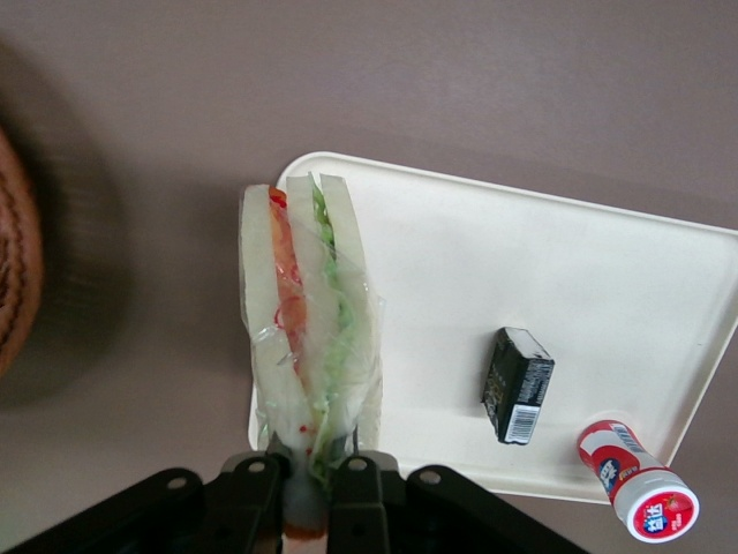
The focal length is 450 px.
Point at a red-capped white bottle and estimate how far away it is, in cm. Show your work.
Position in the image: (641, 481)
Edges: (611, 505), (656, 459)
Size in the image = √((656 - 611)² + (505 - 459)²) = 64 px
Real size ≈ 5.1 cm
Distance from the camera = focal length · real size / size in the image = 450 · 5.1 / 64 = 35.9 cm
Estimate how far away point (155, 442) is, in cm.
38.6
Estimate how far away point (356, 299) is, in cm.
14.4
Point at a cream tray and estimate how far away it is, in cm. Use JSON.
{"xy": [462, 266], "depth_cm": 34.6}
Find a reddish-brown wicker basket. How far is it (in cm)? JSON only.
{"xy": [15, 266], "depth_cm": 27.2}
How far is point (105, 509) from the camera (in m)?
0.099
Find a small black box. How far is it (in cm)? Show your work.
Position in the image: (519, 384)
Edges: (503, 442), (529, 333)
Size in the image = √((529 - 503)² + (442 - 333)²) = 112 px
Real size ≈ 8.5 cm
Distance from the camera = focal length · real size / size in the image = 450 · 8.5 / 112 = 34.2 cm
